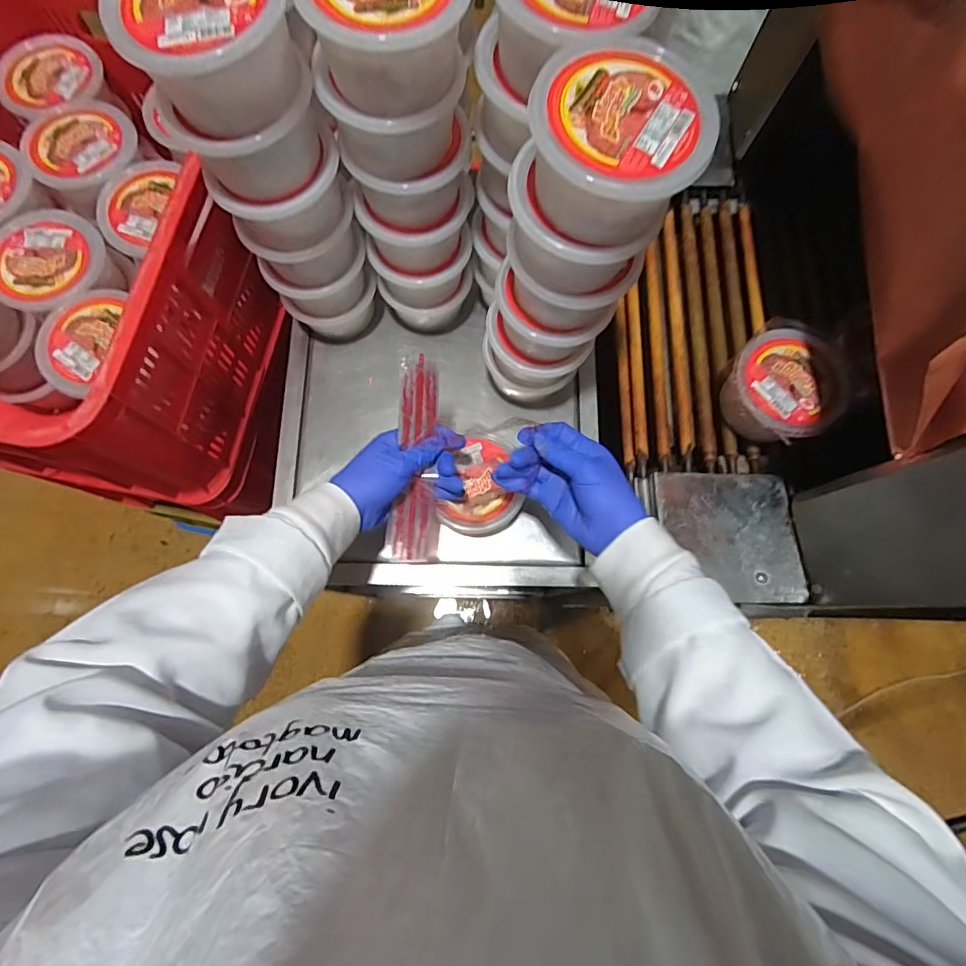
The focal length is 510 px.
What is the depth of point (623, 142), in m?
0.310
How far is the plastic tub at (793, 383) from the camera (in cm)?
55.7
